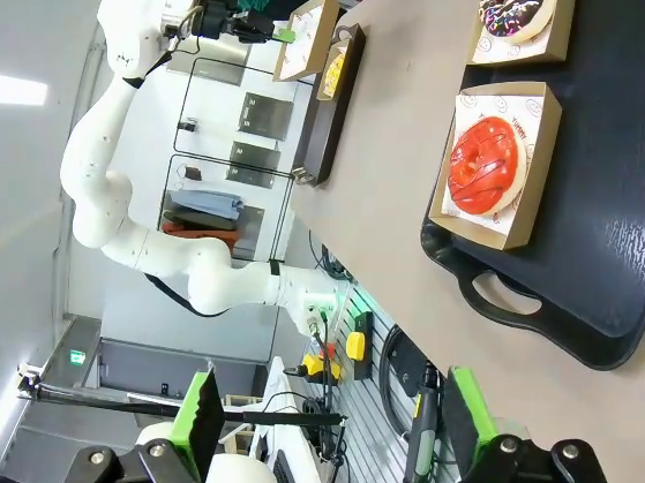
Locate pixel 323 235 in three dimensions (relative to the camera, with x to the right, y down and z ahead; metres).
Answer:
(0.002, -0.012, 0.874)

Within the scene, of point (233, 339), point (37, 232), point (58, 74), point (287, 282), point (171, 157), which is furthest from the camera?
point (233, 339)

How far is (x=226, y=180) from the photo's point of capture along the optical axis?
444.2cm

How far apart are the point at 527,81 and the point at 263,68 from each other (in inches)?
168.39

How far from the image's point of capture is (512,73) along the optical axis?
37.0 cm

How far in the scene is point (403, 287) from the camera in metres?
0.522

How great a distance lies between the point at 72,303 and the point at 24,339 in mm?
1233

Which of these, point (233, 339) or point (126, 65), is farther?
point (233, 339)

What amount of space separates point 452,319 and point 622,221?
21.2 cm

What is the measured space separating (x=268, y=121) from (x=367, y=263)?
402.3 cm

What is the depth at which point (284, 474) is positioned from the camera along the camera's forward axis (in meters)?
1.064

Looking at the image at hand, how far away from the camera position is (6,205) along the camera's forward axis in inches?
99.33

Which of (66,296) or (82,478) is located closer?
(82,478)

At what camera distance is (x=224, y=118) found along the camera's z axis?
13.998 feet

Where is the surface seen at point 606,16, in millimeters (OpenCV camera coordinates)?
(235, -193, 257)

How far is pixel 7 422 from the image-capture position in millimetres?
2411

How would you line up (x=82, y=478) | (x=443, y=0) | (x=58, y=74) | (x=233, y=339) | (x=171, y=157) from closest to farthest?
(x=82, y=478) → (x=443, y=0) → (x=58, y=74) → (x=171, y=157) → (x=233, y=339)

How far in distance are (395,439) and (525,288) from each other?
507 millimetres

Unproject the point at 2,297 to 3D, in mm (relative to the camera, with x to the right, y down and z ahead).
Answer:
(-2531, 409, 2609)

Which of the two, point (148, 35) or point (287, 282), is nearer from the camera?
point (148, 35)

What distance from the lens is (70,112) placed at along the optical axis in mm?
3475

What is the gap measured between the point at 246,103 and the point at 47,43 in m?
2.200

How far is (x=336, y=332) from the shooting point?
103.2 cm
